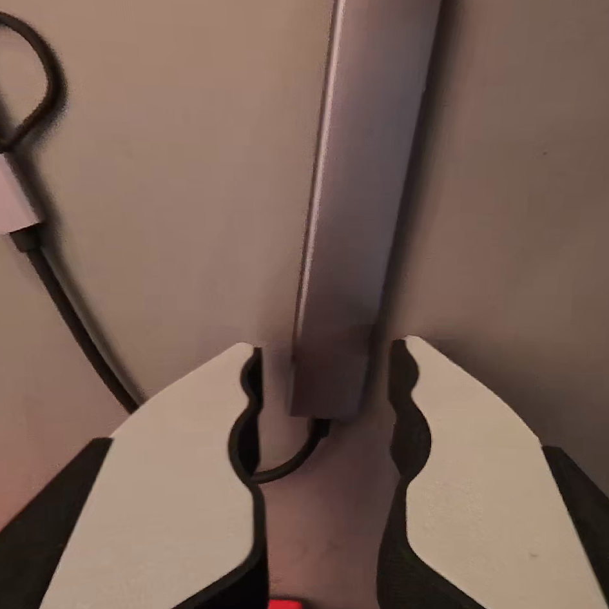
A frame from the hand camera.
Q1. Let me know the depth of pixel (378, 397).
A1. Approximately 15.1 centimeters

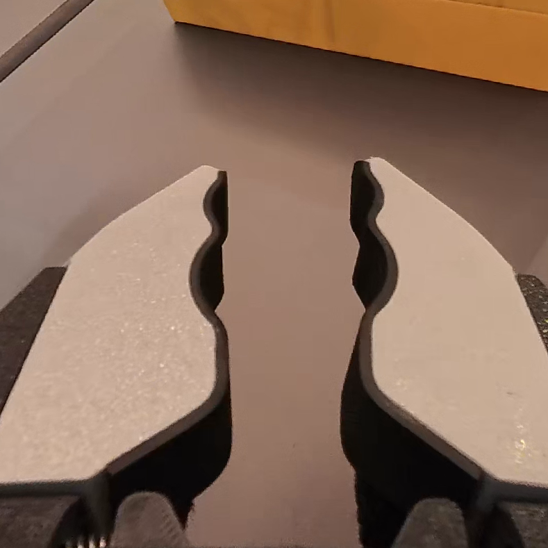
Q2. Let me know the depth of pixel (62, 489).
A2. Approximately 6.6 centimeters

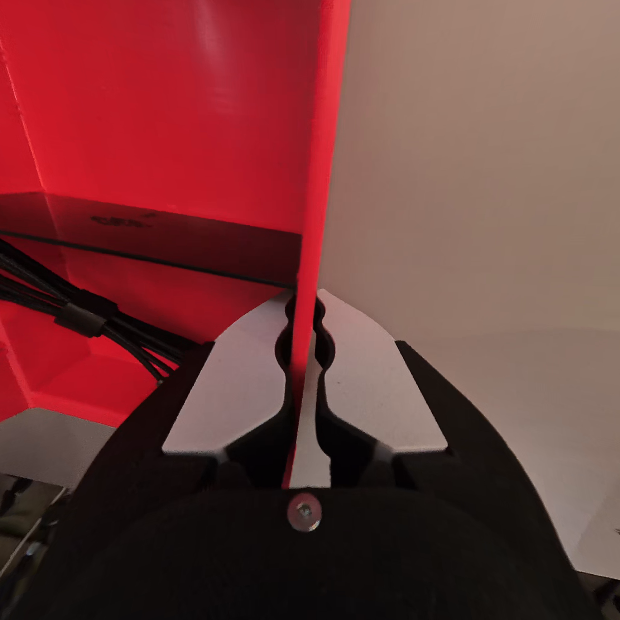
Q3. Let me know the depth of pixel (250, 259).
A3. Approximately 12.4 centimeters

